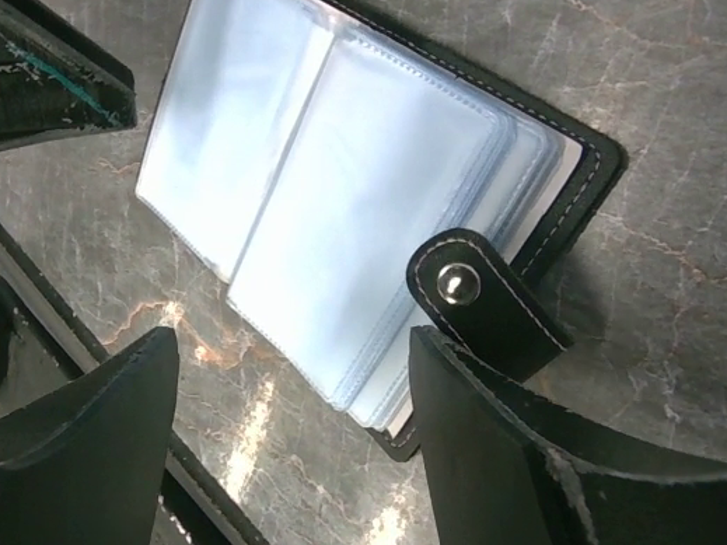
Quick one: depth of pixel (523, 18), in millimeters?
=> 149 millimeters
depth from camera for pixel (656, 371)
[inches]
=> 5.5 inches
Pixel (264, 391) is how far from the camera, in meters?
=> 0.215 meters
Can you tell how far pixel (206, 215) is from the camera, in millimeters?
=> 209 millimeters
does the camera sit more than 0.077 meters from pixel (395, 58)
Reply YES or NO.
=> YES
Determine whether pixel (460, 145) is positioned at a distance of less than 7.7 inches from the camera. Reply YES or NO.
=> YES
